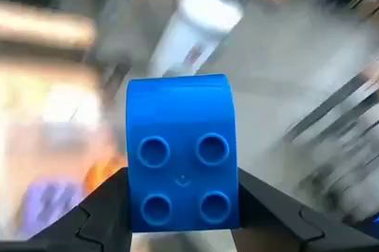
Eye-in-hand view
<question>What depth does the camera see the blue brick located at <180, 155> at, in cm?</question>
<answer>8.6 cm</answer>
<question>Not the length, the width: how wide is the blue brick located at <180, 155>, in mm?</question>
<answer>31 mm</answer>
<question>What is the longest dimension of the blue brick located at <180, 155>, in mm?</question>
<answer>45 mm</answer>
